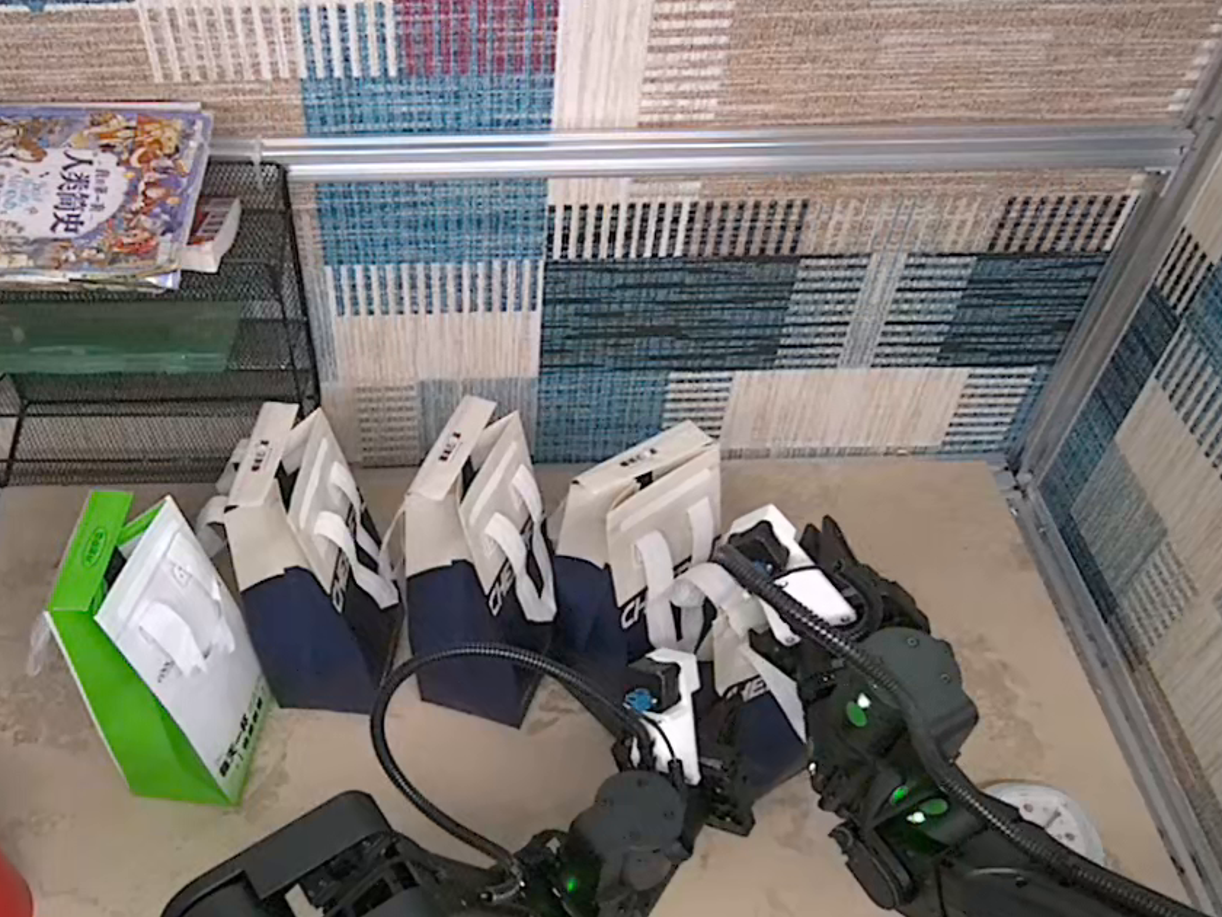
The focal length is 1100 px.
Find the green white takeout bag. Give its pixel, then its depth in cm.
(152, 639), 80.8 cm
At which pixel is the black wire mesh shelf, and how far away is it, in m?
(45, 383), 1.159 m
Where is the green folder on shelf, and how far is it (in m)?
(41, 336), 1.000 m
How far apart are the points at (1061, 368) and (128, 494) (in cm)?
96.2
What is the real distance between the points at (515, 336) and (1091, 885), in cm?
76.7
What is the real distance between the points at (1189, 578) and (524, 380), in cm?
66.4
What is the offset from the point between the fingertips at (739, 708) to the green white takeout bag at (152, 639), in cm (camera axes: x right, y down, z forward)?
-44.6, -5.7, -6.1
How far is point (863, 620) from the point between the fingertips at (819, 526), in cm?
10.5
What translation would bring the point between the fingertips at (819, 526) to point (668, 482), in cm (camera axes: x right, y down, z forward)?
-10.1, -3.5, 4.4
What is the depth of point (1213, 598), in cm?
98.5
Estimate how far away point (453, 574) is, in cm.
91.5
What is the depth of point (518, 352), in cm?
116.4
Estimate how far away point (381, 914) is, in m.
0.536
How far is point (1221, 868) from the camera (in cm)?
98.1
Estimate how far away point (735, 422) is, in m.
1.240
